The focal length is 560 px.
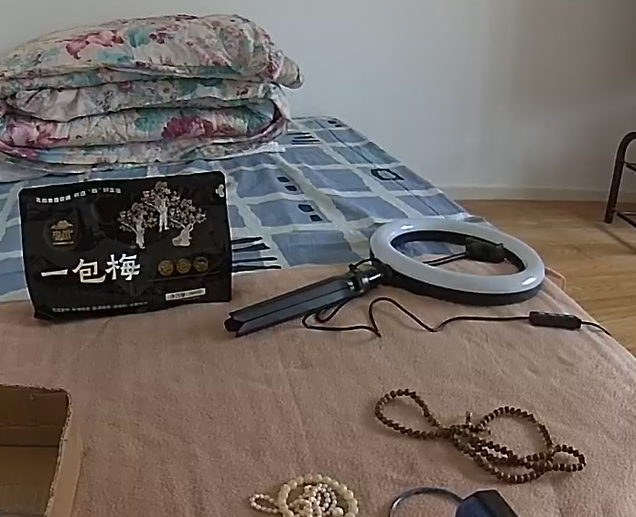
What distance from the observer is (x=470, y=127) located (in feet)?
6.406

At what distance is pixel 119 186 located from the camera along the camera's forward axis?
0.590m

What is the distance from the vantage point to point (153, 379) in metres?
0.516

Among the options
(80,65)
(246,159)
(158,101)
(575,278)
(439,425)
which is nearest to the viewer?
(439,425)

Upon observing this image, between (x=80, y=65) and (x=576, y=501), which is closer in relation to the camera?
(x=576, y=501)

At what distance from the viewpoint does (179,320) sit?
0.611 meters

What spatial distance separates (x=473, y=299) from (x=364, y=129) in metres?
1.255

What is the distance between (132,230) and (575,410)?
50.5 centimetres

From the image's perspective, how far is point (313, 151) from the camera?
1.373m

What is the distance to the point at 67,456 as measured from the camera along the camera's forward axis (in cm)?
35.0

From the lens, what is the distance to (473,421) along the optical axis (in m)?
0.489

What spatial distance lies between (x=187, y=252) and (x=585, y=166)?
6.621 ft

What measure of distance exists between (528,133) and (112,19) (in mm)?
1497

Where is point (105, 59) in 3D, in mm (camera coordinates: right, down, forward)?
(-419, -426, 1063)

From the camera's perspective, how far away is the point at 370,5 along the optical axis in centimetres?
168.9

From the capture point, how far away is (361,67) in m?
1.764

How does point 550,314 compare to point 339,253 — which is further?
point 339,253

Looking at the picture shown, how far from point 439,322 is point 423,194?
51.1 centimetres

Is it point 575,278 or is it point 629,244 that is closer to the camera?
point 575,278

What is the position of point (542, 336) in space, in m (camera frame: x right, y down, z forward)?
(0.268, 0.083, 0.629)

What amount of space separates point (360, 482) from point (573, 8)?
2.083 metres

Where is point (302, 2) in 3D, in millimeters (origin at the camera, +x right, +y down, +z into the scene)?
(-21, -796, 1631)

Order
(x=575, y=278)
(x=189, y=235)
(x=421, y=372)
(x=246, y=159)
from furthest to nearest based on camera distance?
(x=575, y=278), (x=246, y=159), (x=189, y=235), (x=421, y=372)
